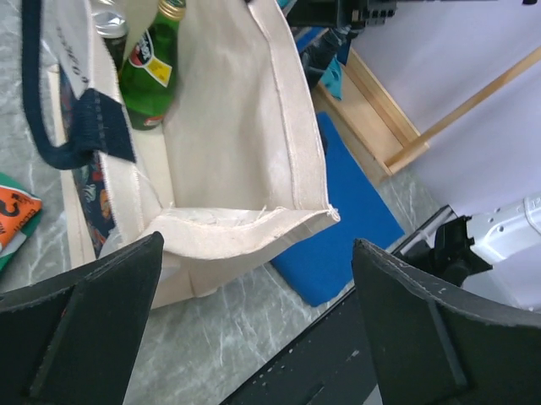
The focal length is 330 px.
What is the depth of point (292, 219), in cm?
20.9
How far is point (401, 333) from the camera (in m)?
0.094
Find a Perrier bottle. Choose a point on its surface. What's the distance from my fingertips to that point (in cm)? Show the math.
Where the fingertips would meet: at (256, 244), depth ≈ 14.9 cm
Perrier bottle: at (149, 71), depth ≈ 38.1 cm
Ahead = object depth − fingertip depth = 38.1 − 14.9 = 23.2 cm
Right of the fingertips ≈ -13.3 cm
Down from the fingertips ≈ -17.3 cm
Distance = √(ahead² + right² + down²) = √(23.2² + (-13.3)² + (-17.3)²) = 31.8 cm
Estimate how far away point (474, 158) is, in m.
0.732
